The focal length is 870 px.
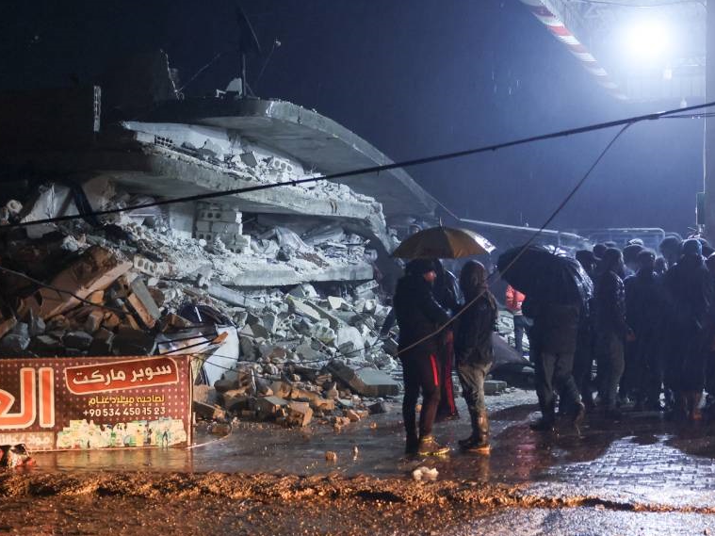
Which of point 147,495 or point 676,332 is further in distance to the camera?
point 676,332

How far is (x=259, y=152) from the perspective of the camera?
61.1ft

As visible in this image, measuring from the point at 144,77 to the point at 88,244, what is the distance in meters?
6.05

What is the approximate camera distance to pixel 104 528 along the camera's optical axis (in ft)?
18.4

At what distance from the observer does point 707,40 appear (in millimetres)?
13671

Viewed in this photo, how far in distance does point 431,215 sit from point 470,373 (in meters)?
17.7

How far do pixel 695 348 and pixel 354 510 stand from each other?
4.57 metres

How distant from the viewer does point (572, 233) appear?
27819mm

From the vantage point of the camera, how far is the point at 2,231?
13255 millimetres

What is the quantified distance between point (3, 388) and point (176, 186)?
776 cm

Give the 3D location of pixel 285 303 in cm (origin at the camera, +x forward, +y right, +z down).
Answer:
(1566, -129, 65)

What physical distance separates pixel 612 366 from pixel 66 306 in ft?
23.4

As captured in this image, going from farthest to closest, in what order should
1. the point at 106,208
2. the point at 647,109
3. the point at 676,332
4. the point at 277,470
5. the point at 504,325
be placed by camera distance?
the point at 647,109
the point at 504,325
the point at 106,208
the point at 676,332
the point at 277,470

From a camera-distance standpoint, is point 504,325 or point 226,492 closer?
point 226,492

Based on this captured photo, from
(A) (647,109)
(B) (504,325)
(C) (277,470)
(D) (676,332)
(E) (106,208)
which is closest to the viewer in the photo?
(C) (277,470)

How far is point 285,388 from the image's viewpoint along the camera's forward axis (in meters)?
11.0

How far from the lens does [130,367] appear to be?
8.27 metres

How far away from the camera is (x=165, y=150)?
14.6 m

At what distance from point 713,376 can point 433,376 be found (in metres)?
3.43

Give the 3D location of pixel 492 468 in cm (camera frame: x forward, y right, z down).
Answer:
(704, 110, 164)

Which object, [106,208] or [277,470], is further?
[106,208]

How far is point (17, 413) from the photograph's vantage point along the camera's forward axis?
806 centimetres

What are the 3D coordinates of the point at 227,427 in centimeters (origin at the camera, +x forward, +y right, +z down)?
(928, -140, 172)
